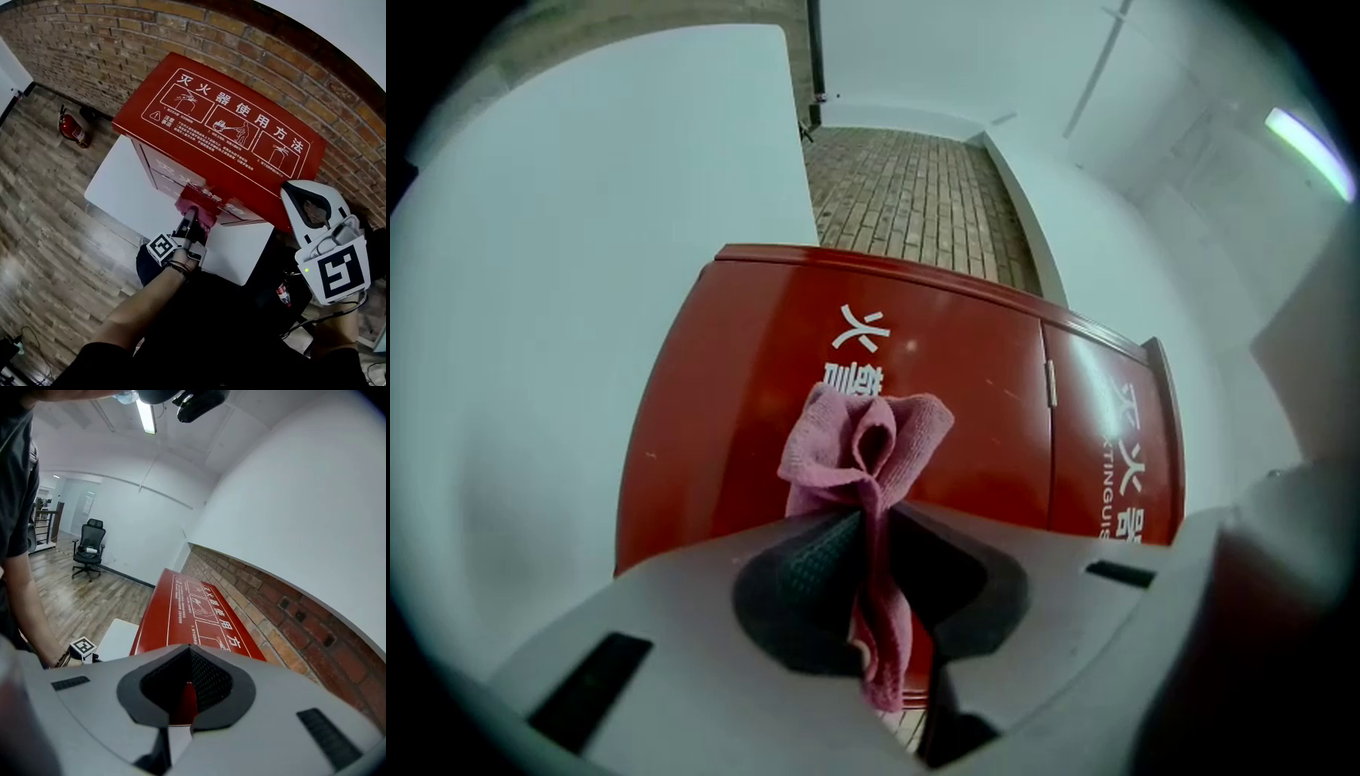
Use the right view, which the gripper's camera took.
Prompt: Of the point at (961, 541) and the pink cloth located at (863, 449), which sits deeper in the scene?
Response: That's the pink cloth located at (863, 449).

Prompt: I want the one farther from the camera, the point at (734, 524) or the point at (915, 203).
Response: I think the point at (915, 203).

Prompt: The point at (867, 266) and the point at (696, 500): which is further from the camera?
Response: The point at (867, 266) is farther.

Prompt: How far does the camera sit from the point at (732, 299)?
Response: Depth: 6.0 inches.

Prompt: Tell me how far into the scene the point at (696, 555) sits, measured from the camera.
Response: Close to 1.9 inches.

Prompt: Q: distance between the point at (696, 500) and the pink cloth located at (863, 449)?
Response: ~4.2 inches

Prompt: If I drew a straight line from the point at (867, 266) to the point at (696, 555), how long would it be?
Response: Looks like 7.5 inches.

